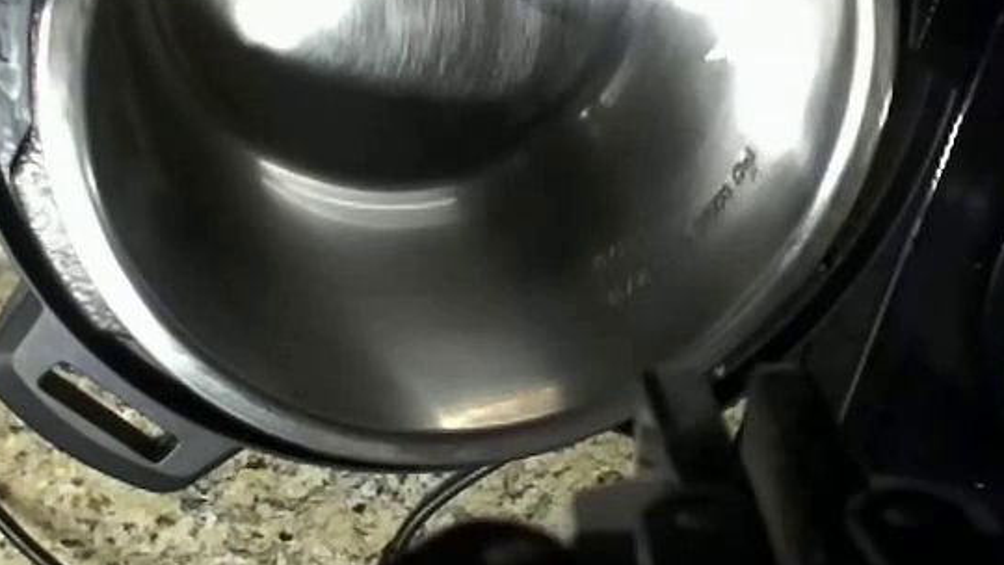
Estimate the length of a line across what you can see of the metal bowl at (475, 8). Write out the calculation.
Real size ≈ 19.7 cm
Opposite edges: (34, 65), (891, 65)
Size in pixels = 891 - 34 = 857 px
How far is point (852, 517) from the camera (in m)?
0.13
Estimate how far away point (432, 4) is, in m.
0.42
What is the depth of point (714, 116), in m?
0.39
